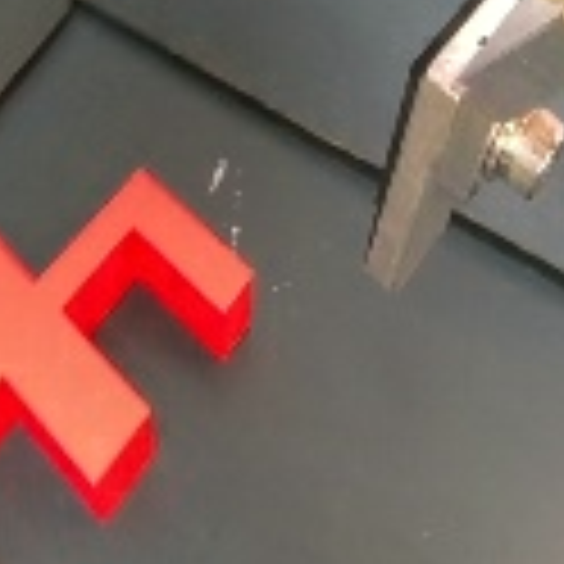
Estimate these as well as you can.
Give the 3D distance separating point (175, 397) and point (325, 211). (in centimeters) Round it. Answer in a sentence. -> The distance of point (175, 397) from point (325, 211) is about 11 centimeters.
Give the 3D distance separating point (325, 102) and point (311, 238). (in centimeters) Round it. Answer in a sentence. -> The distance of point (325, 102) from point (311, 238) is about 6 centimeters.
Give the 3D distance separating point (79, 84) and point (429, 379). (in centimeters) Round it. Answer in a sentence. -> The distance of point (79, 84) from point (429, 379) is about 22 centimeters.
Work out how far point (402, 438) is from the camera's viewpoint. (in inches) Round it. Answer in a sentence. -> Point (402, 438) sits 12 inches from the camera.
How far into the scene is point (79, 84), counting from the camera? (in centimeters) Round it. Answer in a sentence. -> In camera coordinates, point (79, 84) has a depth of 38 centimeters.
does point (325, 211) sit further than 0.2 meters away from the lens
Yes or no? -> Yes
